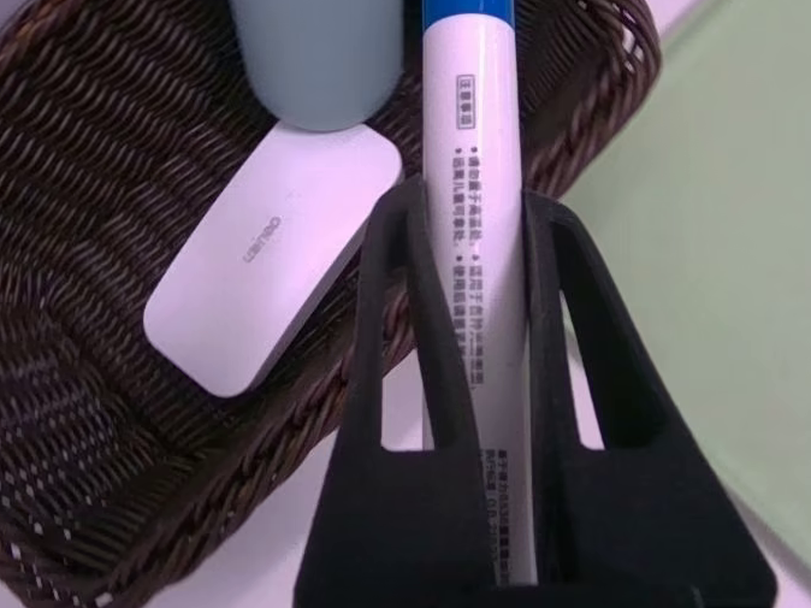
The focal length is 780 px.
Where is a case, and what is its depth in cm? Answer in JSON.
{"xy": [270, 260], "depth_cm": 32.9}
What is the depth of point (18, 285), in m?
0.371
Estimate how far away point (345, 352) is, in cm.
26.0
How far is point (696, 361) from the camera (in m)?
0.330
